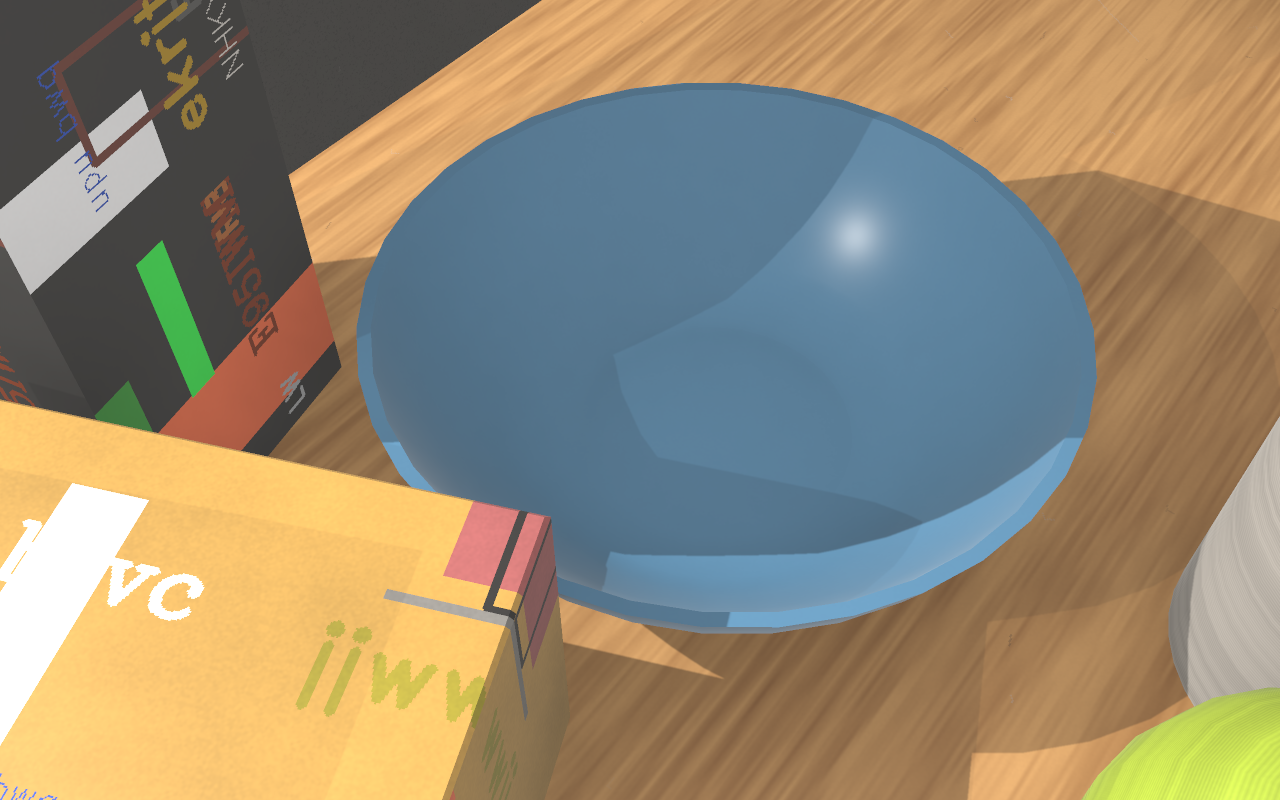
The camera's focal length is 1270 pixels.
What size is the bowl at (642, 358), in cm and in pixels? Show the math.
True size ≈ 15.1 cm
Opposite edges: (358, 358), (1095, 358)
Apparent size = 1095 - 358 = 737 px
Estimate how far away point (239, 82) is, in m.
0.245
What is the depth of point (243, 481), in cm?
20.6
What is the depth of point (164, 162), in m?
0.233
